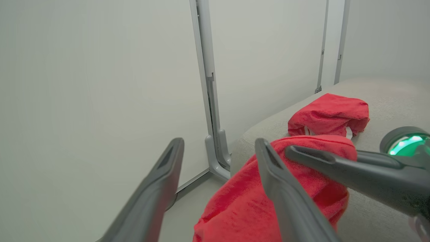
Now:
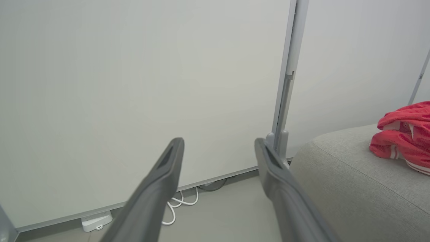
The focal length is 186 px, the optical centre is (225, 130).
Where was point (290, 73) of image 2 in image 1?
[209, 75]
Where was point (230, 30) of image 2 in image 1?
[131, 44]
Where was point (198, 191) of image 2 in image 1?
hidden
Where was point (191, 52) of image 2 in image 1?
[90, 75]
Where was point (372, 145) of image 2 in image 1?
[289, 130]
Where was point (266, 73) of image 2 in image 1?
[185, 80]
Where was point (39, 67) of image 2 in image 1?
out of view
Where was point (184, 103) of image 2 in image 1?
[100, 133]
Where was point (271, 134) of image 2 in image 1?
[209, 137]
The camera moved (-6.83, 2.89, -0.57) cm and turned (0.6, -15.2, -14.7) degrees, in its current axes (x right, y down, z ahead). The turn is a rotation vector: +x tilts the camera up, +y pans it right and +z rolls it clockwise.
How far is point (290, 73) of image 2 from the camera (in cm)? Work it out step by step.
In image 1: (209, 75)
Lens distortion: small
With the camera's turn undone = (209, 75) rotated by (-0.6, 15.2, 14.7) degrees = (273, 80)
Shift in x = 273 − 290 = -17 px
Pixels from centre = 273 − 225 = 48 px
Depth = (focal length × move right − pixels from centre × move ahead) / shift = (186 × (-6.83) − 48 × (-0.57)) / (-17) = (-1270.38 − (-27.36)) / (-17) = -1243.02 / (-17) = 73.1 cm
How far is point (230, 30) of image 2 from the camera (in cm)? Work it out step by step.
In image 1: (131, 44)
Lens distortion: small
With the camera's turn undone = (131, 44) rotated by (-0.6, 15.2, 14.7) degrees = (208, 39)
Shift in x = 208 − 230 = -22 px
Pixels from centre = 208 − 225 = -17 px
Depth = (focal length × move right − pixels from centre × move ahead) / shift = (186 × (-6.83) − (-17) × (-0.57)) / (-22) = (-1270.38 − 9.69) / (-22) = -1280.07 / (-22) = 58.2 cm
